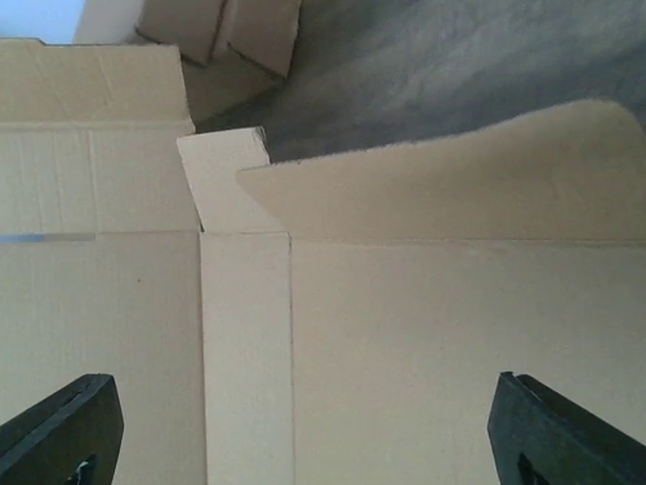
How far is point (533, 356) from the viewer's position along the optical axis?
8.66 inches

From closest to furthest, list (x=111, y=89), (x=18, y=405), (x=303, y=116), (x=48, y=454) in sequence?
(x=48, y=454) → (x=111, y=89) → (x=18, y=405) → (x=303, y=116)

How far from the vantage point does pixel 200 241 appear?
11.54 inches

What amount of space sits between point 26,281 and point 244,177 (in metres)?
0.144

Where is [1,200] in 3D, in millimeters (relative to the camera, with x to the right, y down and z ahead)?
(-180, -23, 270)

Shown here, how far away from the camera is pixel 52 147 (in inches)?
10.62

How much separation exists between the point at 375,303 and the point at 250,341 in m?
0.078

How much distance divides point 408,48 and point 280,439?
0.840 ft

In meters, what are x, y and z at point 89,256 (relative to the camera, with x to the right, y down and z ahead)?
(-0.134, 0.008, 0.283)

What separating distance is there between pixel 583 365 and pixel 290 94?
11.77 inches

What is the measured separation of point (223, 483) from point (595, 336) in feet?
0.703

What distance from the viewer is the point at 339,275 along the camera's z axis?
0.861ft

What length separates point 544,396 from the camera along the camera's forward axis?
8.6 cm

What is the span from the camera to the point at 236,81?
0.430m

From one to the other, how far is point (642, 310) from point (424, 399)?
9.9cm

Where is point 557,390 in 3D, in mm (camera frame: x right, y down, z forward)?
(97, 61, 215)

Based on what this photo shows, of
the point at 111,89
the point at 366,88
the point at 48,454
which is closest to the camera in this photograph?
the point at 48,454

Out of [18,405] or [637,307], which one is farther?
[18,405]

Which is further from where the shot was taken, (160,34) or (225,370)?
(160,34)

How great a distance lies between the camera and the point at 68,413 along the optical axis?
7.9 centimetres

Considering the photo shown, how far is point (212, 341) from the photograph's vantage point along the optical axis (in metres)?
0.294

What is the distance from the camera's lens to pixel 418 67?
322 mm

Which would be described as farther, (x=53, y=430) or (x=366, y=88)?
(x=366, y=88)
